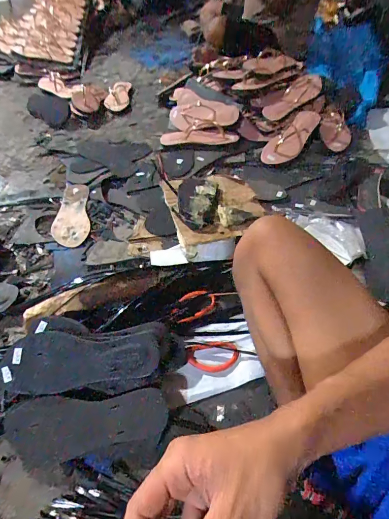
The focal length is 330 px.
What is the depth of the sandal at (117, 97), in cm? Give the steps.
Endpoints: (117, 81), (117, 113)
Physical span: about 11.4 cm
Span in the image = 113 - 81 = 32 px
Distance = focal length * physical span / span in the image = 330 * 11.4 / 32 = 117.6 cm
